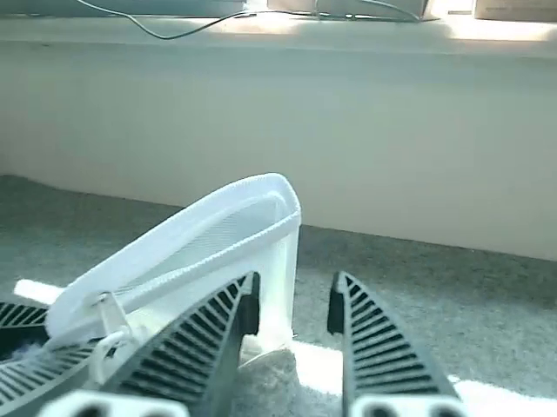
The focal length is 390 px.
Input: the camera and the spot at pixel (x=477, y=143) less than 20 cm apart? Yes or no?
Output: No.
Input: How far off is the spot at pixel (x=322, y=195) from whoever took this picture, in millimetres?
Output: 541 mm.
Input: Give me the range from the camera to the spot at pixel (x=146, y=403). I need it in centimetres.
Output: 7.2 cm.
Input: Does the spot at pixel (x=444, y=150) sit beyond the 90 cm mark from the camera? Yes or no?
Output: No.
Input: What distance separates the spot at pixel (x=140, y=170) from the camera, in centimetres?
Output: 60.6 cm.
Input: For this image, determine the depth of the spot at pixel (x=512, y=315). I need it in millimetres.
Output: 405 mm.
